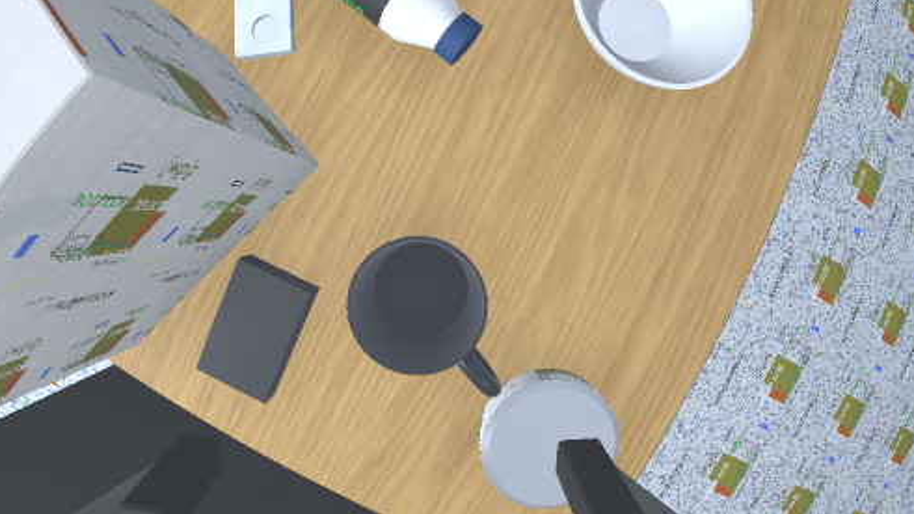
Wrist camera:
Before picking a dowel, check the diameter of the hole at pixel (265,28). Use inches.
0.7
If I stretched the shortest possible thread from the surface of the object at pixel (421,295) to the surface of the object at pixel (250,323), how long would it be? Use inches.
1.2
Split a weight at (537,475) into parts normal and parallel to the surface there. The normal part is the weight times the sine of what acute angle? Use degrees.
90
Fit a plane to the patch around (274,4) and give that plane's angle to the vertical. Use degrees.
89
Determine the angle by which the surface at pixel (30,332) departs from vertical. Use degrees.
0
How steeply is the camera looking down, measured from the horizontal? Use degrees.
85
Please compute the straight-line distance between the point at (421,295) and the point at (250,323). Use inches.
4.1
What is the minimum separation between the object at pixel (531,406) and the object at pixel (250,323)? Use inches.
4.9
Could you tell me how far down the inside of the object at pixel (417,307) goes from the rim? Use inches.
2.7
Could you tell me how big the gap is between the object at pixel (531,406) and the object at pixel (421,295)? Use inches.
0.4
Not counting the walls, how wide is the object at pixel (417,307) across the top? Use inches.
2.6
